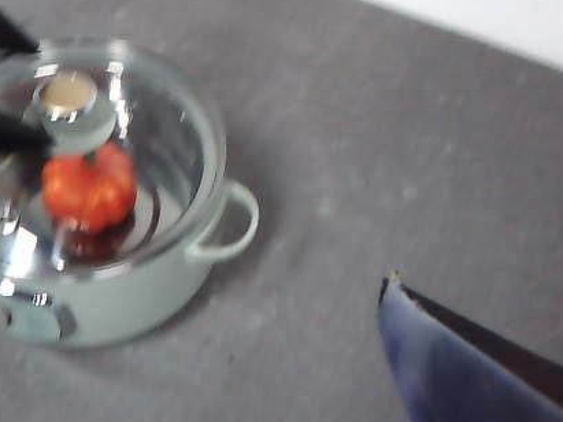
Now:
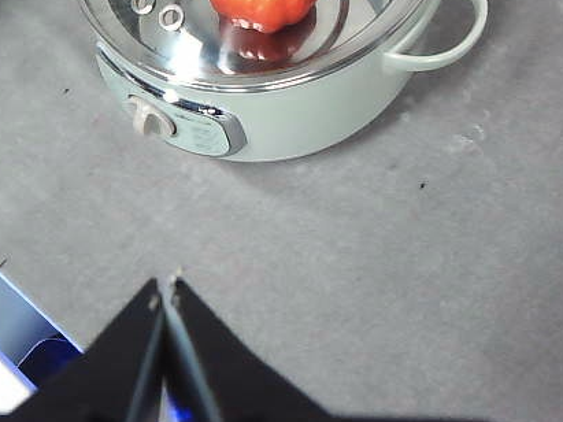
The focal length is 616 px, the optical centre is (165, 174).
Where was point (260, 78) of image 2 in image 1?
[88, 269]
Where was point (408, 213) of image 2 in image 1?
[222, 386]
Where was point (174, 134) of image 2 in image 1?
[9, 325]
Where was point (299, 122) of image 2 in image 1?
[122, 306]
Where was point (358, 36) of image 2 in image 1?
[168, 232]
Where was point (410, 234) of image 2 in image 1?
[224, 406]
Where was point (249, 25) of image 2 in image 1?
[78, 225]
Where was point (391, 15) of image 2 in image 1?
[191, 216]
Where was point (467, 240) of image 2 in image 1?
[271, 407]
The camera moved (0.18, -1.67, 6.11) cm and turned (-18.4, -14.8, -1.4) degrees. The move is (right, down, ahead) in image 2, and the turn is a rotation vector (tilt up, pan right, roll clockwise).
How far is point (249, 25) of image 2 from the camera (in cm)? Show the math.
Same point in image 1: (78, 225)
Lens distortion: small
Without the rotation = (78, 225) rotated by (18.4, 14.8, 1.4) degrees = (240, 23)
Parallax in x = 240 - 249 = -9 px, too small to triangulate
Depth by eye ≈ 44.7 cm
